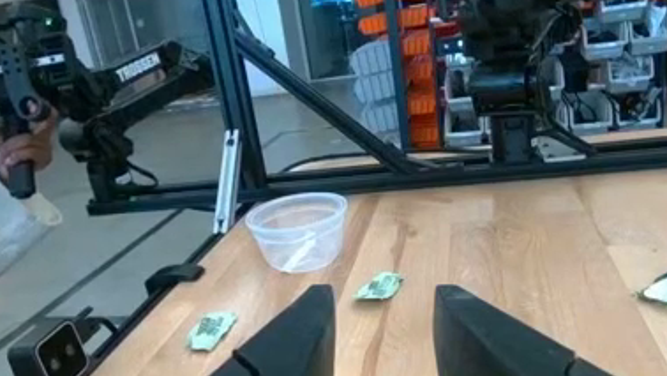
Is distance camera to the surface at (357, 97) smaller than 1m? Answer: nope
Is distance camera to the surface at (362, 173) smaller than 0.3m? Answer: nope
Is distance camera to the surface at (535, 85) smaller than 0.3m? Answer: nope
